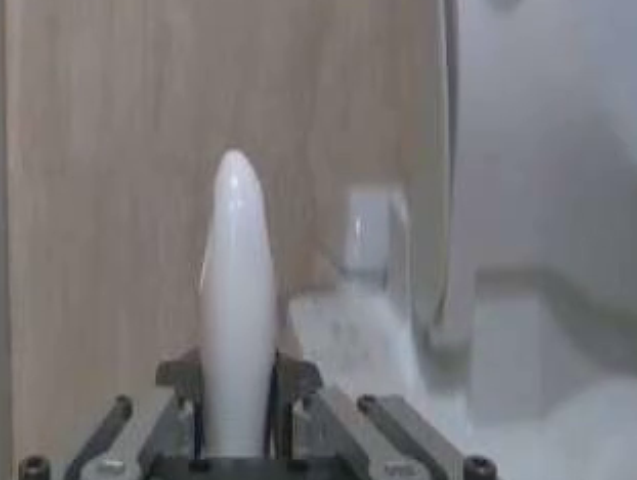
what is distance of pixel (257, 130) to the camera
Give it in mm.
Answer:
726mm
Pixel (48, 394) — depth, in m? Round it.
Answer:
0.69m
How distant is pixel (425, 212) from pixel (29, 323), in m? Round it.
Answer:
0.43m
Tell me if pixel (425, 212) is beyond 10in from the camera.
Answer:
yes
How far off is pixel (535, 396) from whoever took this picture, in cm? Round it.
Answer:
55cm
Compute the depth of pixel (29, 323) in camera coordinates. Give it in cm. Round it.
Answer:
68cm
